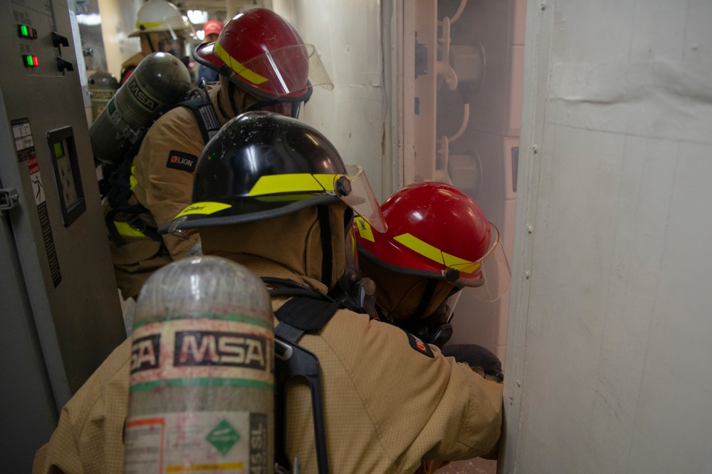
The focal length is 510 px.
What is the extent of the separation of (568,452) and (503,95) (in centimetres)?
184

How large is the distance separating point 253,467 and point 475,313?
2265 mm

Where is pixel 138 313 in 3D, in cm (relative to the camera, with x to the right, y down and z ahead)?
(-31, 11, 74)

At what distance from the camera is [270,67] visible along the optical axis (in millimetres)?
2449

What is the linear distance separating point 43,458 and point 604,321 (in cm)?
117

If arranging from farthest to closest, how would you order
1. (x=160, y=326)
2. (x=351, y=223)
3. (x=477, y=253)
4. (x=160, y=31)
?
1. (x=160, y=31)
2. (x=477, y=253)
3. (x=351, y=223)
4. (x=160, y=326)

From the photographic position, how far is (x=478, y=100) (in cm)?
264

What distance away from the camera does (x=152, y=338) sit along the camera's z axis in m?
0.71

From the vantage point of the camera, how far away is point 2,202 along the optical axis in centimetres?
143

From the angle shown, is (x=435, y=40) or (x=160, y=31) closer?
(x=435, y=40)

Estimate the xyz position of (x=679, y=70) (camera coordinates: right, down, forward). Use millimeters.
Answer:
(409, -211, 645)

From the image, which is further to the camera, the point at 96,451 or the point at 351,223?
the point at 351,223

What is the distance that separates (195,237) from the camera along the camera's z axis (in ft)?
7.79

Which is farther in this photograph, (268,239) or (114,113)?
(114,113)

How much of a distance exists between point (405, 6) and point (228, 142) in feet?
4.23

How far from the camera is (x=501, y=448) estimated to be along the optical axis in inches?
49.9

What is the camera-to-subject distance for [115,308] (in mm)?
2330

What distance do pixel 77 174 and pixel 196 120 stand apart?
629mm

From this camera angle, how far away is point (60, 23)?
192cm

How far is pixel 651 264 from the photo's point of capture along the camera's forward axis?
73 cm

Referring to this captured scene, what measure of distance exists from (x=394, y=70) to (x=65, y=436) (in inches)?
72.4

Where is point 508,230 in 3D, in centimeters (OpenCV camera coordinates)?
(77, -3, 259)

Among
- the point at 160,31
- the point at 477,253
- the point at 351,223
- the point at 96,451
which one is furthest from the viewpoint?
the point at 160,31
